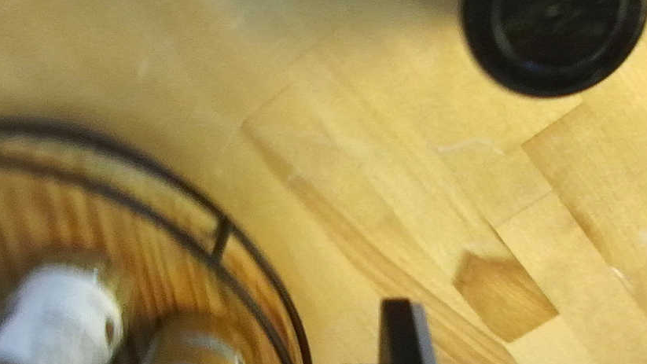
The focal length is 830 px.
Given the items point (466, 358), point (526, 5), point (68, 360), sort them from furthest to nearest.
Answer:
1. point (466, 358)
2. point (68, 360)
3. point (526, 5)

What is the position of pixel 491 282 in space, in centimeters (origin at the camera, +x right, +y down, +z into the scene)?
(7.2, 4.3, 35.0)

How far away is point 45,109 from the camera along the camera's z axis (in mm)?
338

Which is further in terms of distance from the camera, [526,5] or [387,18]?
[387,18]

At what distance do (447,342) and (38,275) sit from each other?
175 millimetres

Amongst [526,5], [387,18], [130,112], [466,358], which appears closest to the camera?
[526,5]

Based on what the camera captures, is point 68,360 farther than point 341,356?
No

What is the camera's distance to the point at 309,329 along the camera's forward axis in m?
0.36

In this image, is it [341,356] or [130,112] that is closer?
[130,112]

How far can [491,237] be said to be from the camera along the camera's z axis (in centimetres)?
34.3

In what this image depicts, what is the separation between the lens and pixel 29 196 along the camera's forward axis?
324 millimetres

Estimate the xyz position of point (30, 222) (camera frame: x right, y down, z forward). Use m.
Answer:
(-0.117, 0.016, 0.327)

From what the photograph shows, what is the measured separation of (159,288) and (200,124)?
2.69 inches

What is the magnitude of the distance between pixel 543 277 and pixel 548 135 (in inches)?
2.44

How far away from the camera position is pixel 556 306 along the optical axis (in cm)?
35.2

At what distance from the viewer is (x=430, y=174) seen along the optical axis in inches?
13.20

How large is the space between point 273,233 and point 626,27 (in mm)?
183

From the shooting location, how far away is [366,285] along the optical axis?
0.35 m

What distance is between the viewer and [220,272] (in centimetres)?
30.0

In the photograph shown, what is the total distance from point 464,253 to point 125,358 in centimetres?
15.1

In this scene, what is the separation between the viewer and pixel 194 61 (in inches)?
12.84

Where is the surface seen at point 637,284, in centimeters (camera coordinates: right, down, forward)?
(13.2, 4.4, 34.5)

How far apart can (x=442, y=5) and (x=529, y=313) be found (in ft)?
0.45
